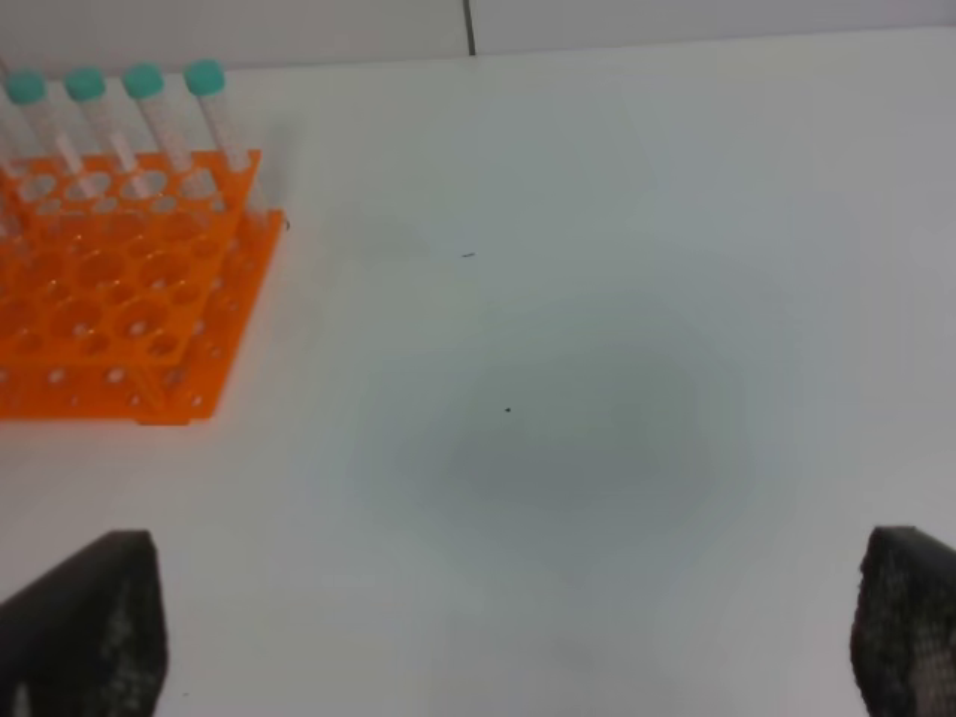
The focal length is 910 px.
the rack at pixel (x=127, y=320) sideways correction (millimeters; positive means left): 178
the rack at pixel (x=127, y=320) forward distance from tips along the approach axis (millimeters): 360
